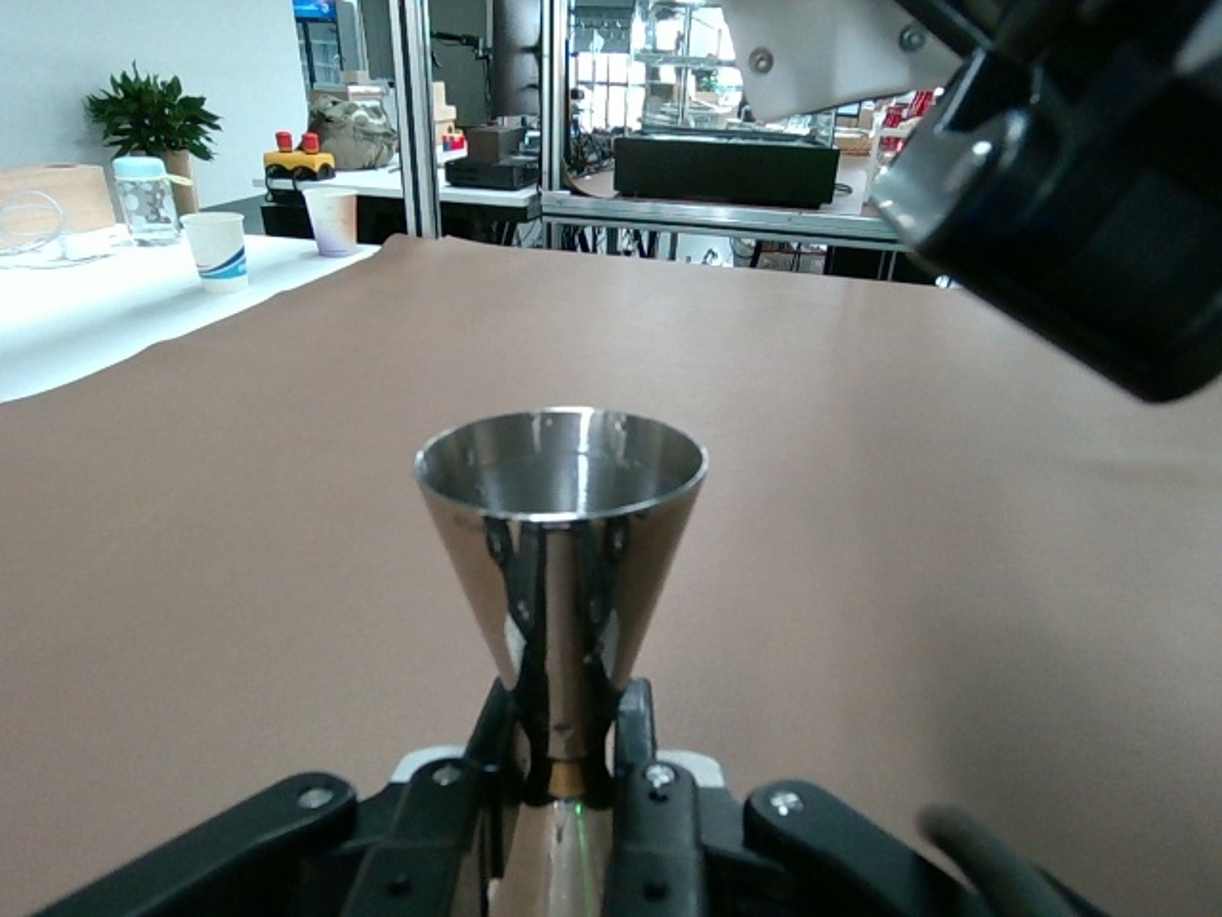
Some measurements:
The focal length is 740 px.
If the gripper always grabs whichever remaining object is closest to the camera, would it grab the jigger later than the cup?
no

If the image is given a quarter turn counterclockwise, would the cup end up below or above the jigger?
below

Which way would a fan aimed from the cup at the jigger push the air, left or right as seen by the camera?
right

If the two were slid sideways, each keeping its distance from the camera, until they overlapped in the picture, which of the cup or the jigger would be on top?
the jigger

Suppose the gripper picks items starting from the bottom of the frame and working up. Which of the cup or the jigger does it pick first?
the jigger

